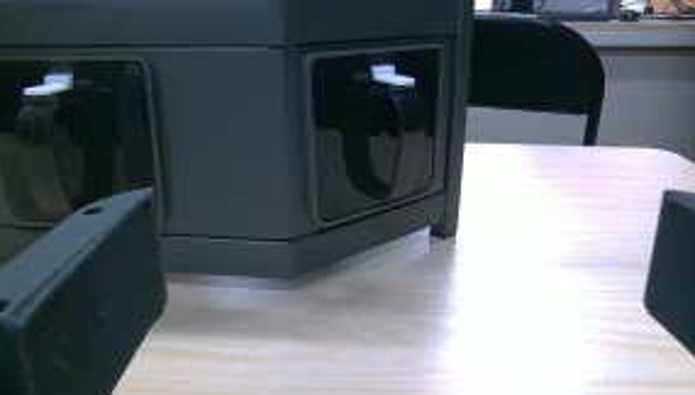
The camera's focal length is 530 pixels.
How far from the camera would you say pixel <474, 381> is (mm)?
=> 211
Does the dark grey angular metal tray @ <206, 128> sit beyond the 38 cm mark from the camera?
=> no
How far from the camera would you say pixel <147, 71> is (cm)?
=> 25.6
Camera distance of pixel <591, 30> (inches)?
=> 59.8
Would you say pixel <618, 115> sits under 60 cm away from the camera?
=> no
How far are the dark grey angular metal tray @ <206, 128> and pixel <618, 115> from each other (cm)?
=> 160.2
